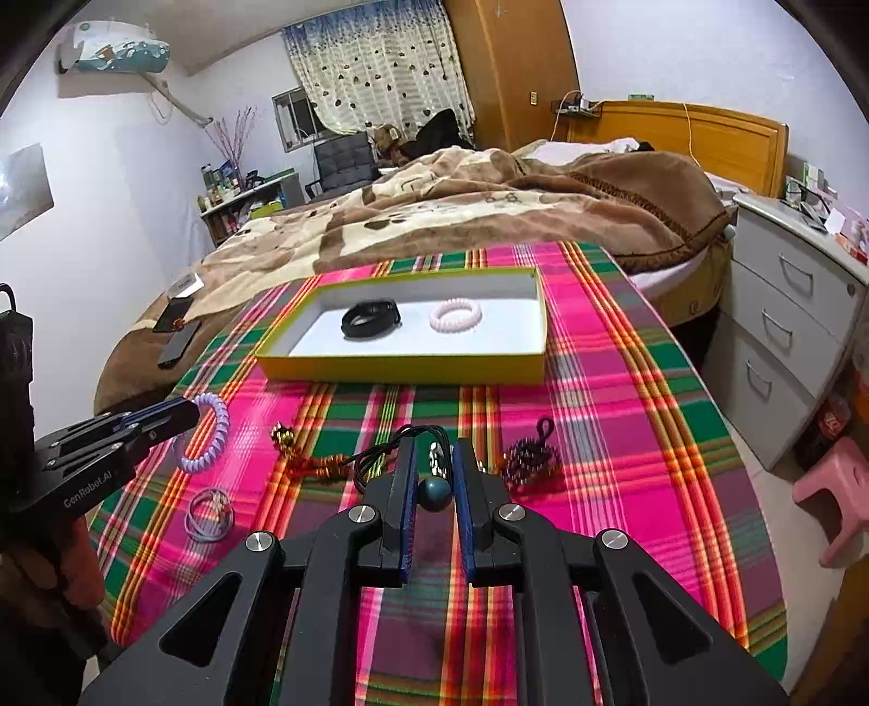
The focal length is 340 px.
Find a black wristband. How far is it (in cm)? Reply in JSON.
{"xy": [369, 320], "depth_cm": 34.5}
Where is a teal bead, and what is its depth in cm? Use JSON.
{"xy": [433, 493], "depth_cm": 11.1}
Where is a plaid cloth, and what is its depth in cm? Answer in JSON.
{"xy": [653, 464], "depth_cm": 17.8}
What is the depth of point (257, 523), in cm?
19.8
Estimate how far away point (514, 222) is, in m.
0.729
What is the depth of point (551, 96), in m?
1.444
